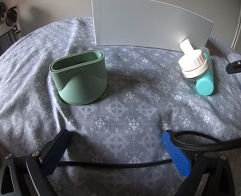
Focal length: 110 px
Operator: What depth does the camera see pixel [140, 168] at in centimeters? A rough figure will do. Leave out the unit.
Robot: 8
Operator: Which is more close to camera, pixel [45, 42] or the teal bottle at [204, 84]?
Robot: teal bottle at [204, 84]
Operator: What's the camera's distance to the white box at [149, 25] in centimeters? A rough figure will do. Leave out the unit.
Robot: 17
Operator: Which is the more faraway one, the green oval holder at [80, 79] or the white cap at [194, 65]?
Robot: white cap
